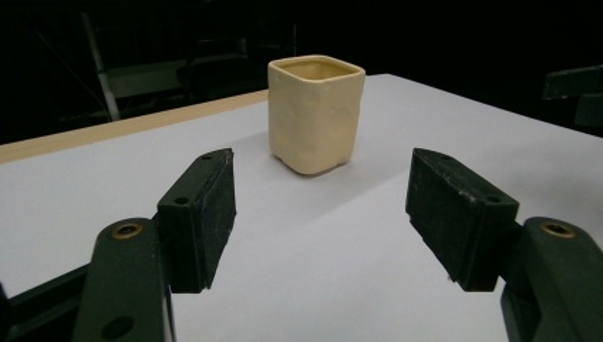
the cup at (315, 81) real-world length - 14 centimeters
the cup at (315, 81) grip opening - 10 centimeters
